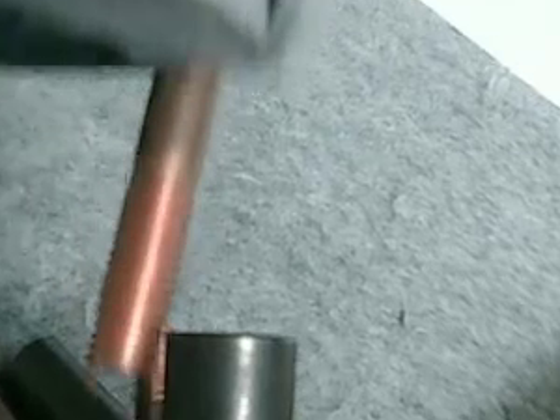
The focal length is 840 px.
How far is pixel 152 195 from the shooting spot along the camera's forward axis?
0.367 feet

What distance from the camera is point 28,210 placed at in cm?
24.6

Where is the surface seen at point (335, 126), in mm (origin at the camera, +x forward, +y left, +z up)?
(343, -22, 33)

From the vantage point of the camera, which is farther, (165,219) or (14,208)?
(14,208)

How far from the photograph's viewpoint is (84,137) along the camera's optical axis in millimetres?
277

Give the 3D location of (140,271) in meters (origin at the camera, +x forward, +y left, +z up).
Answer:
(0.109, 0.018, -0.008)

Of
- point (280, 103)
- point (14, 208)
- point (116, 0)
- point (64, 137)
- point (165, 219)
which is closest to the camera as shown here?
point (116, 0)

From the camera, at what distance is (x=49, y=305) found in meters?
0.225

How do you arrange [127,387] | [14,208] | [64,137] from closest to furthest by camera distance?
1. [127,387]
2. [14,208]
3. [64,137]

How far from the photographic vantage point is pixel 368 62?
1.279ft

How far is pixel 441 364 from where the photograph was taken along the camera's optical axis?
0.273 meters

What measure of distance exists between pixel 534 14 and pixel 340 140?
0.508 feet

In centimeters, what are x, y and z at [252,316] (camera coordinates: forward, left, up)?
(25.3, 0.8, -3.2)

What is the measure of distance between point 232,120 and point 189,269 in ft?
0.262

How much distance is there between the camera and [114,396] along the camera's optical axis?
21.5 cm

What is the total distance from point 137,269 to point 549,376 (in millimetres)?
222

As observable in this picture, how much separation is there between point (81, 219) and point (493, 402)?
14.4cm

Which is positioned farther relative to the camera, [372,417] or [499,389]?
[499,389]

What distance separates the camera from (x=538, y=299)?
0.321 m

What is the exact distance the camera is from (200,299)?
24.9cm

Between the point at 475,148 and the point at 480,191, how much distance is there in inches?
1.15

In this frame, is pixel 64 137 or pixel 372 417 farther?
pixel 64 137
